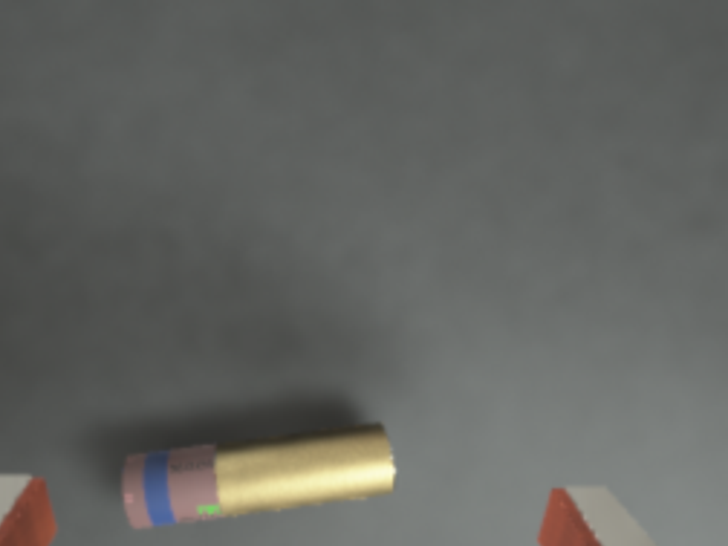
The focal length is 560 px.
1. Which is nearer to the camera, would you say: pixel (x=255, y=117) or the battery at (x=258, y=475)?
Pretty sure it's the battery at (x=258, y=475).
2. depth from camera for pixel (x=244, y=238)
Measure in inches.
Looks like 5.6 in.
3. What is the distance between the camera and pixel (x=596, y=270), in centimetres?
It's about 15.9 cm away.
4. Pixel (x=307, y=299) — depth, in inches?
I'd estimate 5.7 in.
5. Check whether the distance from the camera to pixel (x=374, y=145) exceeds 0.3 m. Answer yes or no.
no
